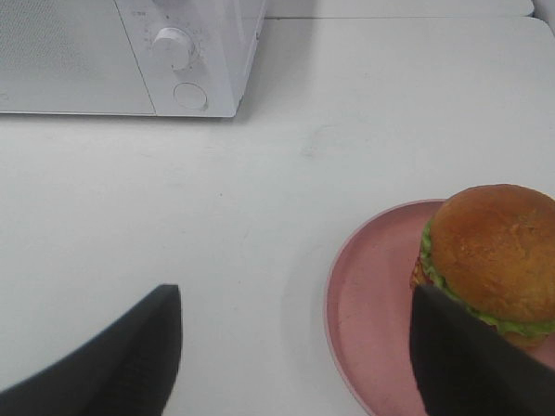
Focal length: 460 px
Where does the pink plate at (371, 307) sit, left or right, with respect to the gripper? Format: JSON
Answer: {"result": "right"}
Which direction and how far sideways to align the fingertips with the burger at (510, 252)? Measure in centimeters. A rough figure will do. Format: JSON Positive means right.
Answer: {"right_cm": 13}
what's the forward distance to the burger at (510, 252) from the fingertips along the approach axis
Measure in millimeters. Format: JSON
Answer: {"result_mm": 150}
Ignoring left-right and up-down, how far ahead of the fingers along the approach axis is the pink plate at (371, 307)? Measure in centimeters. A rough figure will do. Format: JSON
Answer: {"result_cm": 22}
